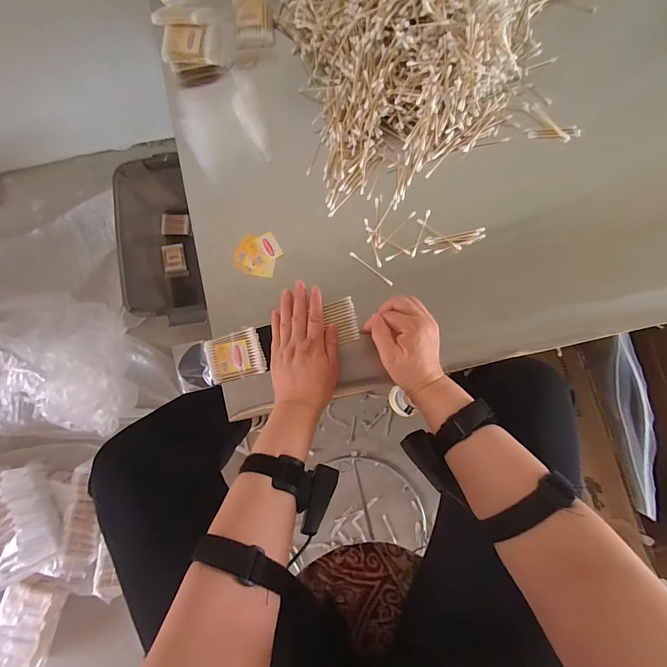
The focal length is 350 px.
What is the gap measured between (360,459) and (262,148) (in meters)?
0.722

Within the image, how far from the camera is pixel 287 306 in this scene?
1.498 feet

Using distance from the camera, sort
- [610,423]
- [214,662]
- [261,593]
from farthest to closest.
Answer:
1. [610,423]
2. [261,593]
3. [214,662]

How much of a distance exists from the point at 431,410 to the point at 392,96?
405mm

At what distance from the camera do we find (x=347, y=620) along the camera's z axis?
46.0 centimetres

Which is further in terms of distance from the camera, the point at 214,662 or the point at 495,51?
the point at 495,51

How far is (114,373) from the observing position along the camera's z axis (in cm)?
73.5

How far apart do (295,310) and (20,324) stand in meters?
0.776

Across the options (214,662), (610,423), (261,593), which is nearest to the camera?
(214,662)

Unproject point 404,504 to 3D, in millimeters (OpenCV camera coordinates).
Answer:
(171, 416, 868)

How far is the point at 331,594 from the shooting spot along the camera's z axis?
46.3cm

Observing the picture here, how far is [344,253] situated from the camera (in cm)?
48.3

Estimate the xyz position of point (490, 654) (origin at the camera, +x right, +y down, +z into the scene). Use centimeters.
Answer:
(17.2, 35.2, 39.5)

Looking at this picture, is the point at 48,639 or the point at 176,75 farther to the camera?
the point at 48,639

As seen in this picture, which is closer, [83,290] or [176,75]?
[176,75]

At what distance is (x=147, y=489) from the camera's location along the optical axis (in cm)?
44.5

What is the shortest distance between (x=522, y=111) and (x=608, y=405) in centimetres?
45.7

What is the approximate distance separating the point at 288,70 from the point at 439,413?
523 mm

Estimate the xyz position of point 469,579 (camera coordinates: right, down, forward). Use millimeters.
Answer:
(161, 292, 426)

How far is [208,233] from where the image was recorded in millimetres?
481

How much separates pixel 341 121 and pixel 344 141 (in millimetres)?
26

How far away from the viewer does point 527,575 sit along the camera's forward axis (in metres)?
0.313

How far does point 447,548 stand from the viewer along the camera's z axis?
0.449 meters
